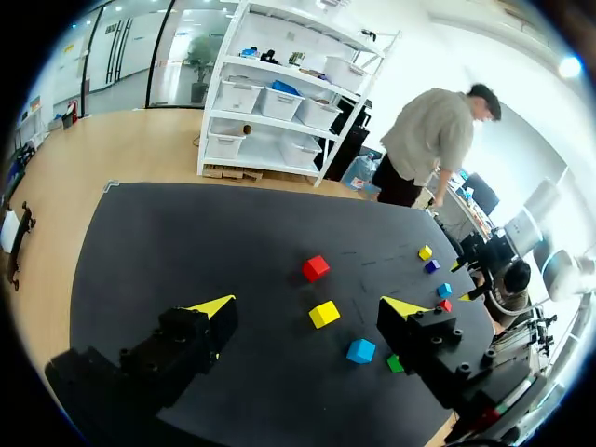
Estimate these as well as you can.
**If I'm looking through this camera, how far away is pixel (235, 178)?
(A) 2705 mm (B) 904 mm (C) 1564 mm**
(C) 1564 mm

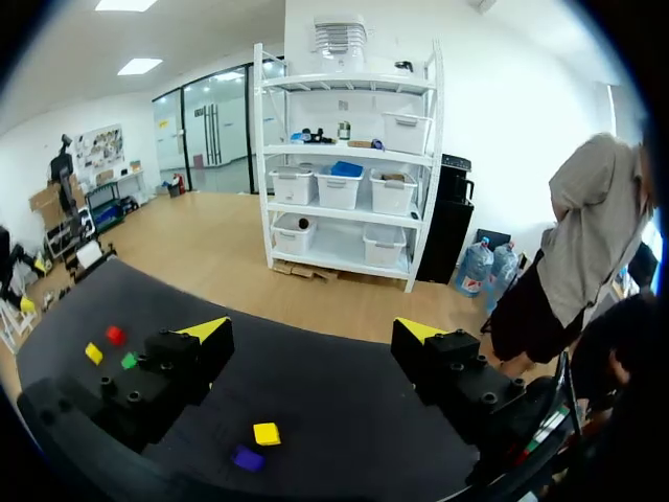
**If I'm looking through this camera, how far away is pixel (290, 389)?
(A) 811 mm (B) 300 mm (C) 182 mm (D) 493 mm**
(B) 300 mm

